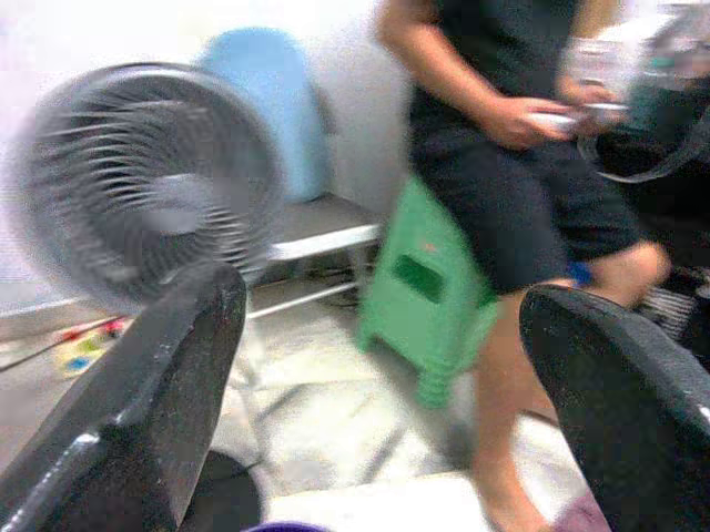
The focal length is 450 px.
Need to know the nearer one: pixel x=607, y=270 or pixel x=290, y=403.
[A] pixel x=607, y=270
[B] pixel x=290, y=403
[A]
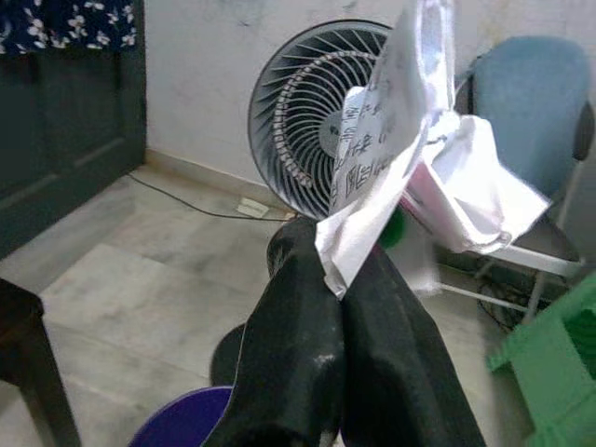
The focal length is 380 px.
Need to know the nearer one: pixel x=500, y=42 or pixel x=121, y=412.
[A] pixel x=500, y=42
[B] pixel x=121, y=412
[B]
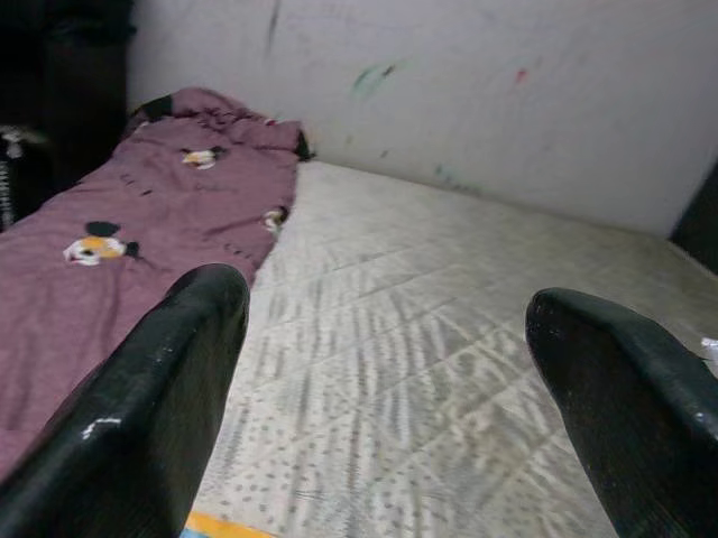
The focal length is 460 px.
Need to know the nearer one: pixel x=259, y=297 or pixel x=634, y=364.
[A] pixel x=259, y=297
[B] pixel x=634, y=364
[B]
